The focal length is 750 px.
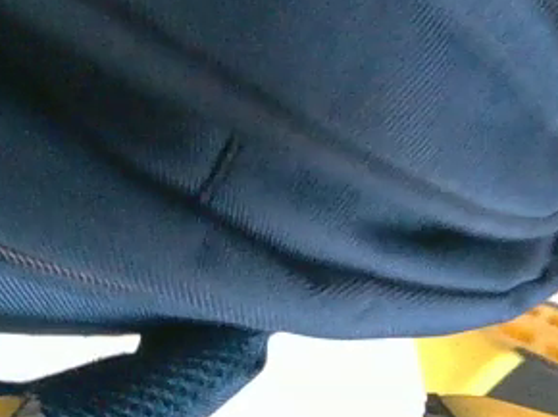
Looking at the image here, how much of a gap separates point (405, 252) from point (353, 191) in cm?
2.1

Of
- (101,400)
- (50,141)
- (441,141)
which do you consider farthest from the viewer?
(101,400)

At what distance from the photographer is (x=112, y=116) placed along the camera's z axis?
100 mm

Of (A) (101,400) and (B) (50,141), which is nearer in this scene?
(B) (50,141)

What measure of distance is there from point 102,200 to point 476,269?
8.0cm

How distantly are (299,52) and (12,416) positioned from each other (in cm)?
5.7

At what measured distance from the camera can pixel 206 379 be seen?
0.174m

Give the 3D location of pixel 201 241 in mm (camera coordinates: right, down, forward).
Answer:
(-12, 5, 112)

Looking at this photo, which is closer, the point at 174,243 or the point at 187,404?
the point at 174,243

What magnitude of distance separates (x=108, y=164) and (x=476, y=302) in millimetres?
88

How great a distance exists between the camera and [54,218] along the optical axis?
0.100m

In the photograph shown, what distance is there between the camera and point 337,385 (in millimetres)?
327

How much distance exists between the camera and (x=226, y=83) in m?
0.098

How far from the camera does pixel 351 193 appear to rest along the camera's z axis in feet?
0.391

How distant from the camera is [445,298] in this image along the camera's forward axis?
0.150 meters

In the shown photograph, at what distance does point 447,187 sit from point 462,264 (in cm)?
2.5

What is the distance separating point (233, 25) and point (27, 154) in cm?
3.2

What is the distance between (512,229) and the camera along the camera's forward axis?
150mm

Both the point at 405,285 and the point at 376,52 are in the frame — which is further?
the point at 405,285

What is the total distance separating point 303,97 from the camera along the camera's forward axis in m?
0.104

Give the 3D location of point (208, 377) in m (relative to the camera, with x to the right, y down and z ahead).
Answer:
(-0.016, 0.039, 0.175)

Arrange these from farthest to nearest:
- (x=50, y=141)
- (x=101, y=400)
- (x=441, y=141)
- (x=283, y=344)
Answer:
(x=283, y=344) > (x=101, y=400) > (x=441, y=141) > (x=50, y=141)

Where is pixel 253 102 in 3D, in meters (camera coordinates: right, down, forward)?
(-0.004, -0.014, 0.101)
